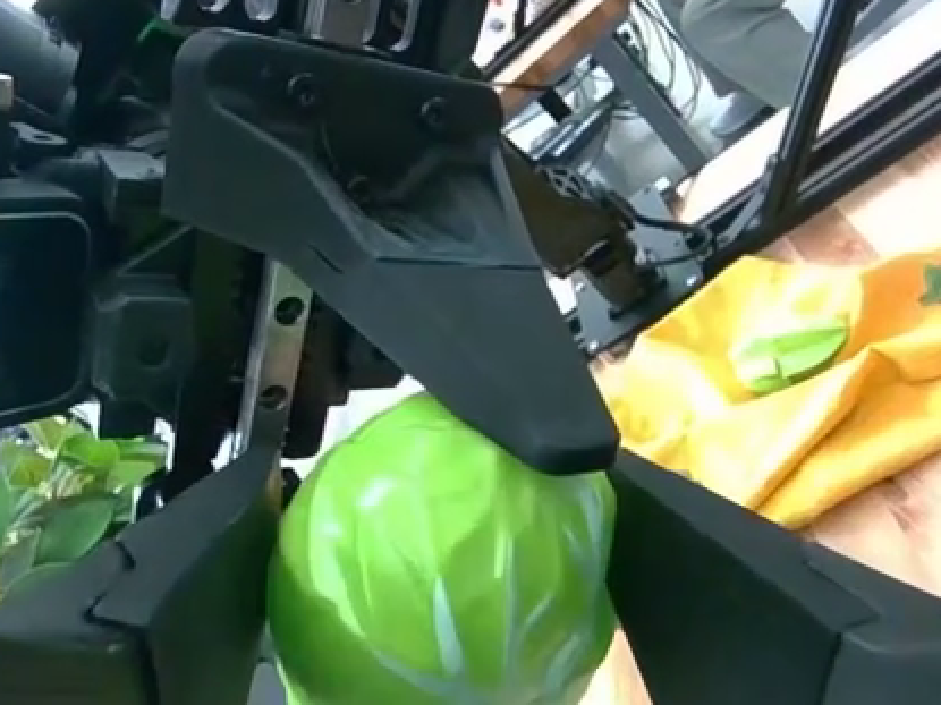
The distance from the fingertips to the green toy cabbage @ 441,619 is 33 millimetres.
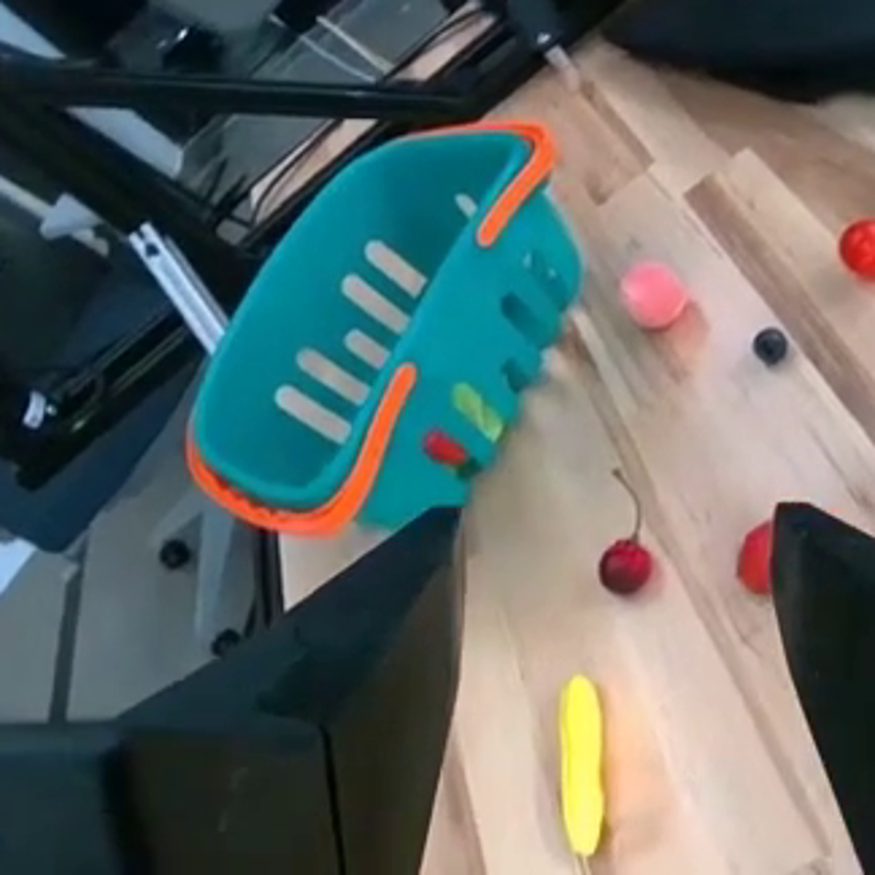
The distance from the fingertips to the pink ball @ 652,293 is 336 millimetres.
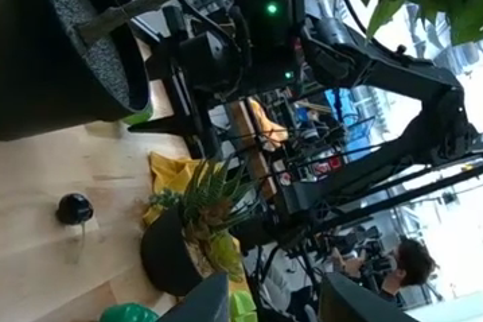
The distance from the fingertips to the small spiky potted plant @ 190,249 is 314 millimetres.
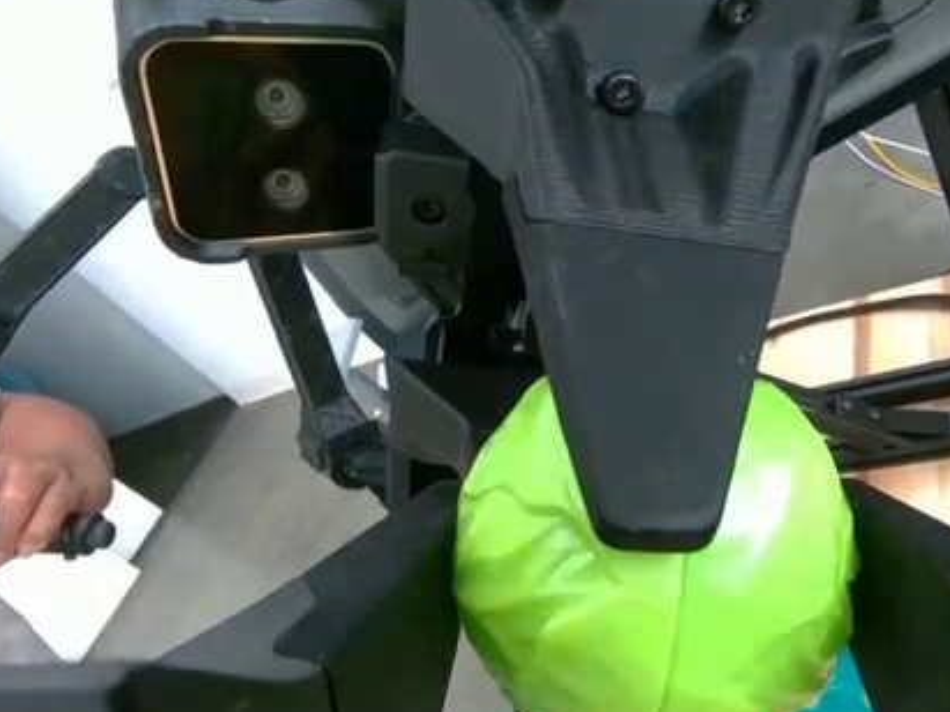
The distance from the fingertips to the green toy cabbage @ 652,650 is 29 millimetres.
